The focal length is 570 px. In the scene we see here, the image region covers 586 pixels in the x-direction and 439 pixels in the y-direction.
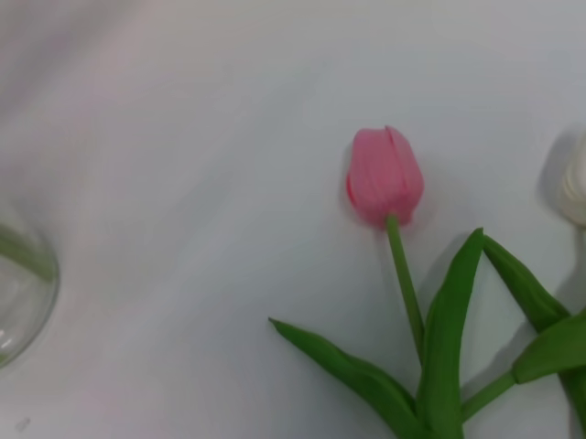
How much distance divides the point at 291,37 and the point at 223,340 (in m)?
0.17

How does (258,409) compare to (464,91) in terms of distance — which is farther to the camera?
(464,91)

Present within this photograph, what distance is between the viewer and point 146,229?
0.27m

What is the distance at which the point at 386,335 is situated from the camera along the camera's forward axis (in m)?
0.24

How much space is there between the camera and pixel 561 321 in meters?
0.21

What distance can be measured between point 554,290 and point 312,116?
137mm

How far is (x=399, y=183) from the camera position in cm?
23.8

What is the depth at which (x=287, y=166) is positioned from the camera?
0.914 ft

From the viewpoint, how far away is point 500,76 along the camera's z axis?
0.29 meters

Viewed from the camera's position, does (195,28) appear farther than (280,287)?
Yes

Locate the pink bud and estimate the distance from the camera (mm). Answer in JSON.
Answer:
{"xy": [385, 175], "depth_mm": 240}

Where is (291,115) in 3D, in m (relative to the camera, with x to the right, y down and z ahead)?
(0.007, -0.050, 0.290)

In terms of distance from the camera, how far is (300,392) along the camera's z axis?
0.765 feet

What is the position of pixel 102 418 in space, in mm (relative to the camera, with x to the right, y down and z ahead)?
(-72, 84, 234)

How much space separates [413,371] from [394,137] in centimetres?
9.9

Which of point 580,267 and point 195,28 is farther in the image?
point 195,28

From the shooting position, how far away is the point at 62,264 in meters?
0.26

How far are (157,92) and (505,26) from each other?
189 mm
